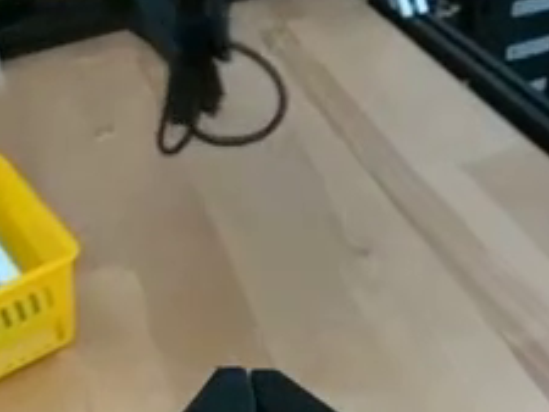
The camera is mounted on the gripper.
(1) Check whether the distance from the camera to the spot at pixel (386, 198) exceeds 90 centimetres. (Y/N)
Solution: N
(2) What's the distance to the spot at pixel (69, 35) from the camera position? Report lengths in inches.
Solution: 25.8 inches
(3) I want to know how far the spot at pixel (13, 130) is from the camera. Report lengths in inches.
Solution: 21.5 inches
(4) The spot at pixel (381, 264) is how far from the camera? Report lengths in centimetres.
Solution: 39.9 centimetres
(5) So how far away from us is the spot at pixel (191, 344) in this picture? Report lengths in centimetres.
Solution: 36.0 centimetres
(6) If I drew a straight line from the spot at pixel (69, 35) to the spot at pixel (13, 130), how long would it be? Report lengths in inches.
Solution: 5.6 inches
